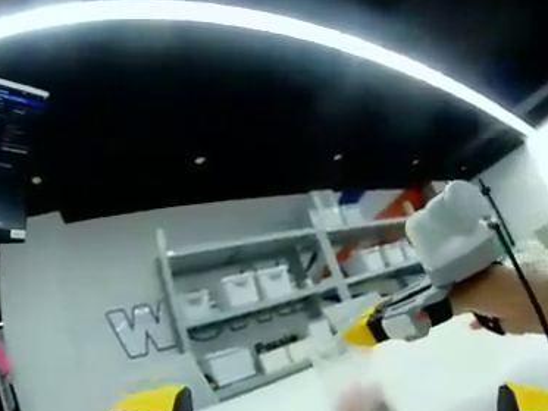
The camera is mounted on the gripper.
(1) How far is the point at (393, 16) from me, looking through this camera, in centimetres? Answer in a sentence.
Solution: From where the picture was taken, the point at (393, 16) is about 226 centimeters away.
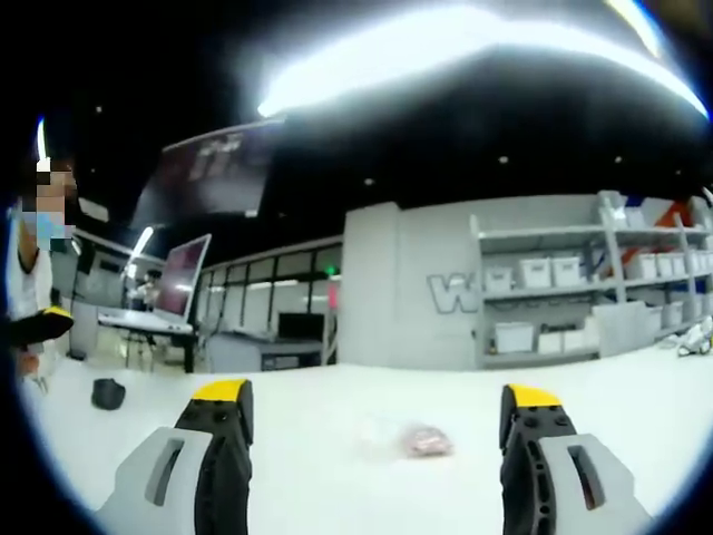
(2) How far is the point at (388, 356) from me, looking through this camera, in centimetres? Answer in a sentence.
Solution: From where the picture was taken, the point at (388, 356) is about 256 centimeters away.
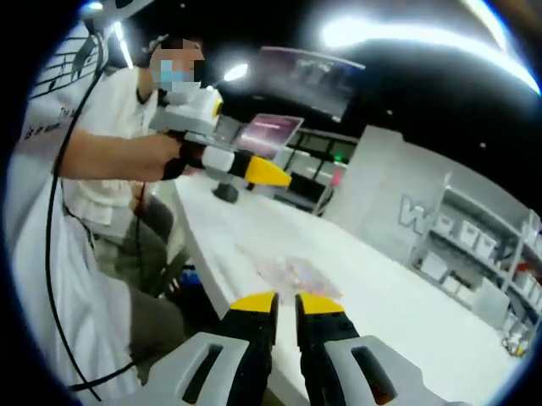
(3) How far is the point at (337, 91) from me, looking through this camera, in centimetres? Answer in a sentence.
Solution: From where the picture was taken, the point at (337, 91) is about 60 centimeters away.
